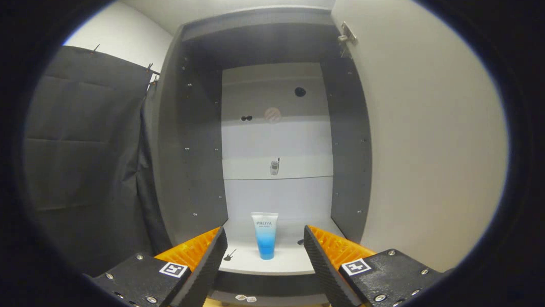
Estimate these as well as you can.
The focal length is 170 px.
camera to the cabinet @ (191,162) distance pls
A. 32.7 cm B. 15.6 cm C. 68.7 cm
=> A. 32.7 cm
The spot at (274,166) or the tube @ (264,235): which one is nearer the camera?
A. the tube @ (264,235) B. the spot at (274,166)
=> A. the tube @ (264,235)
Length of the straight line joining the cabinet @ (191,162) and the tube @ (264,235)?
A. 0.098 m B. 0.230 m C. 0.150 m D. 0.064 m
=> B. 0.230 m
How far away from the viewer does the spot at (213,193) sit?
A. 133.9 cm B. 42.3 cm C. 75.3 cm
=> B. 42.3 cm
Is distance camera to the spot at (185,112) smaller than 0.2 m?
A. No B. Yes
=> A. No
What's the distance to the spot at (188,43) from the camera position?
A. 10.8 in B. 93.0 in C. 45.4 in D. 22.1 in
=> A. 10.8 in
